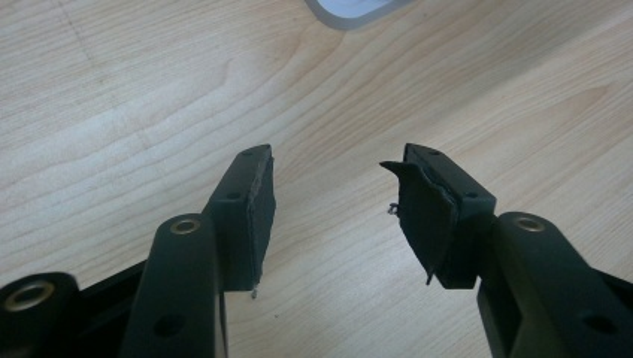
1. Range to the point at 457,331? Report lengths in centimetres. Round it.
around 19 cm
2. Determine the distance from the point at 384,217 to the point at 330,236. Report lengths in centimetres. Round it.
around 3 cm
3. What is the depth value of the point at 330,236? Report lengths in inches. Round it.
around 7 in
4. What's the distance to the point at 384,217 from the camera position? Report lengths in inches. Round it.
around 8 in
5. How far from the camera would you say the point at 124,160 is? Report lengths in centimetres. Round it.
around 18 cm
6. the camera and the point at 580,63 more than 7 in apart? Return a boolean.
true
